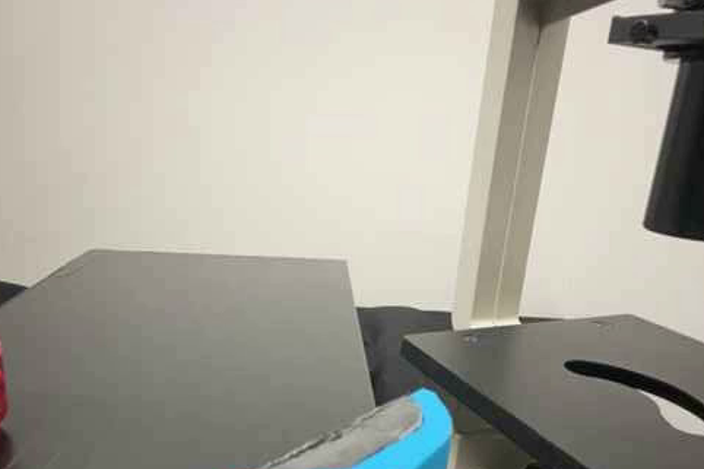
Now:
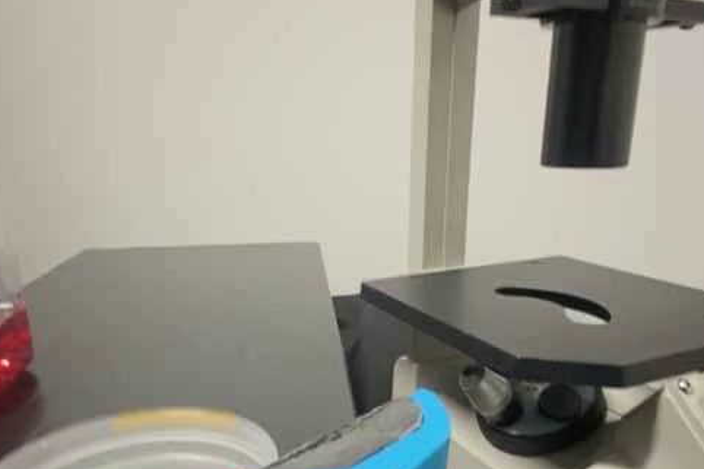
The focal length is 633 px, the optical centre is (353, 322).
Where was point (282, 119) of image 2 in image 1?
[313, 119]
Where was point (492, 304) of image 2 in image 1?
[562, 385]
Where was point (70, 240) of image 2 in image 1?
[79, 228]
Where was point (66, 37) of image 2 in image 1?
[92, 14]
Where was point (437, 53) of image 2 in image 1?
[515, 75]
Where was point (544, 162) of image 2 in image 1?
[647, 224]
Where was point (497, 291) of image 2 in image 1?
[567, 366]
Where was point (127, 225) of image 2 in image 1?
[140, 218]
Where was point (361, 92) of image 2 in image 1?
[399, 98]
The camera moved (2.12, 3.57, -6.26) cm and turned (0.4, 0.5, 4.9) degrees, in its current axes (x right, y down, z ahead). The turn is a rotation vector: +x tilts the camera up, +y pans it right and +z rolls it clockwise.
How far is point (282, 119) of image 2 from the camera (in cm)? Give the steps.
Same point in image 1: (313, 119)
Lens distortion: small
With the camera's turn undone = (313, 119) rotated by (-0.4, -0.5, -4.9) degrees = (291, 128)
Disparity in x = 291 - 282 = 9 px, too small to triangulate
Depth ≈ 106.4 cm
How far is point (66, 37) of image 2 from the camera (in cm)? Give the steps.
Same point in image 1: (92, 14)
Lens distortion: small
With the camera's turn undone = (92, 14) rotated by (-0.4, -0.5, -4.9) degrees = (61, 42)
Disparity in x = 61 - 66 = -5 px, too small to triangulate
Depth ≈ 99.1 cm
